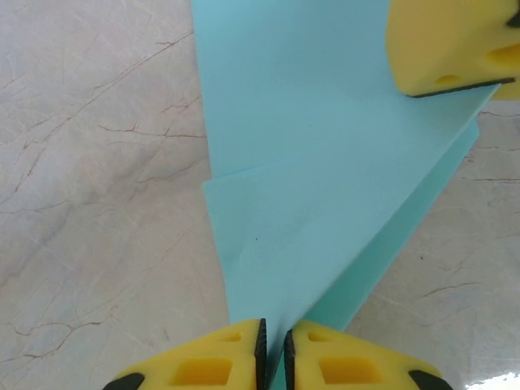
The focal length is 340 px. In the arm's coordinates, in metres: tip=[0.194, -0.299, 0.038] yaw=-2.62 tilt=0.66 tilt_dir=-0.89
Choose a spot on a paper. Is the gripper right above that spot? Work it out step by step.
Paper: pixel (331, 163)
Where the gripper would land: (282, 324)
Gap right in the image: about 0.018 m
Gap up in the image: about 0.054 m
Image right, in the arm's axes = (cos(yaw), sin(yaw)) = (cos(-2.62), sin(-2.62)) = (-0.867, -0.498)
Image up, in the arm's axes = (-sin(yaw), cos(yaw)) = (0.498, -0.867)
Move = gap right * image right + gap up * image up = 0.018 * (-0.867, -0.498) + 0.054 * (0.498, -0.867) = (0.011, -0.056) m
New position = tip + move = (0.194, -0.299) + (0.011, -0.056) = (0.205, -0.355) m
Distance to move = sqrt(0.011^2 + (-0.056)^2) = 0.057 m
Lined up (within 0.02 m)? 0.057 >= 0.02, so no
